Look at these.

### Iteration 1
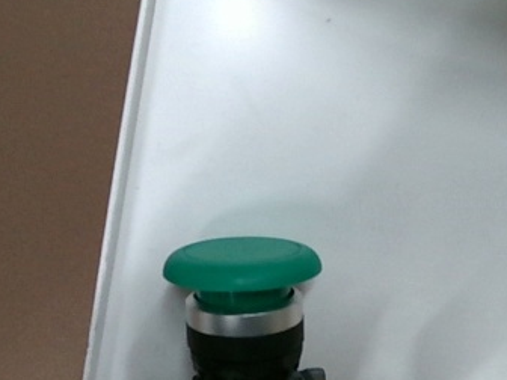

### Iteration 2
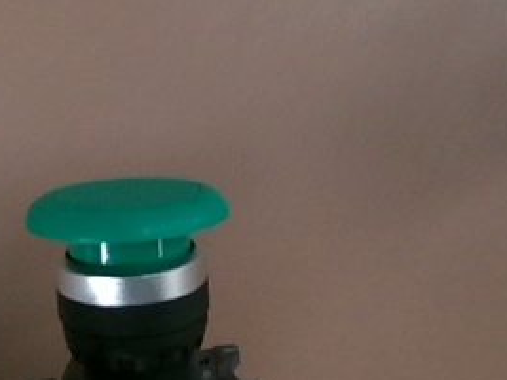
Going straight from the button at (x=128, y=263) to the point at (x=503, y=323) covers 26.1 cm.
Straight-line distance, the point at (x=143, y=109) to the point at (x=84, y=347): 19.5 cm.
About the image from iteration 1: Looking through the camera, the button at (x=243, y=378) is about 13.2 cm away.
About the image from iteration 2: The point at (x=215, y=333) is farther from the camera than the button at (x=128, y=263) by 20.7 cm.
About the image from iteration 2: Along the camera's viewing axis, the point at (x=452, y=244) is 34.0 cm out.
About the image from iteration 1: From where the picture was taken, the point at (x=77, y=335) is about 24.9 cm away.
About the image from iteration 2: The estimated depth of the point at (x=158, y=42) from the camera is 31.4 cm.
